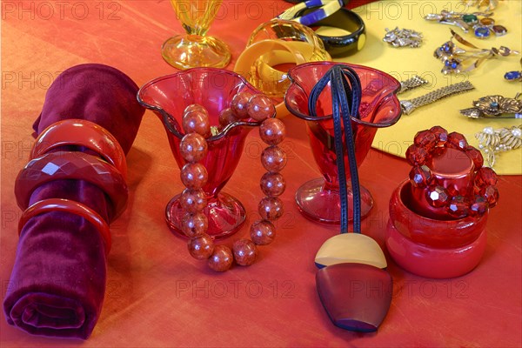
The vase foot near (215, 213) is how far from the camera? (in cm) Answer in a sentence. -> The estimated depth of the vase foot near (215, 213) from the camera is 104.1 centimeters.
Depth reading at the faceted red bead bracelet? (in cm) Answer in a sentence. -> The estimated depth of the faceted red bead bracelet from the camera is 95.5 centimeters.
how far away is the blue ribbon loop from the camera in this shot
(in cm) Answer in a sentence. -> Judging by eye, the blue ribbon loop is 99.8 centimeters from the camera.
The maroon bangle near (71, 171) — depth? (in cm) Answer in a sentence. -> From the lens, the maroon bangle near (71, 171) is about 97.8 centimeters away.
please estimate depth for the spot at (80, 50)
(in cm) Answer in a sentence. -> The camera sees the spot at (80, 50) at a depth of 129.5 centimeters.
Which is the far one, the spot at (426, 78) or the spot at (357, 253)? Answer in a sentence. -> Out of the spot at (426, 78) and the spot at (357, 253), the one further from the camera is the spot at (426, 78).
